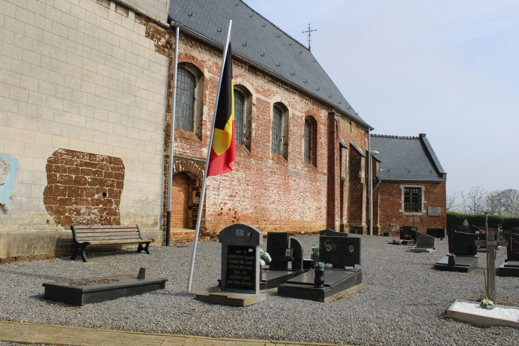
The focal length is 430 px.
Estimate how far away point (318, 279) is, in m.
6.949
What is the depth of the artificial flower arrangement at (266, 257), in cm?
825.8
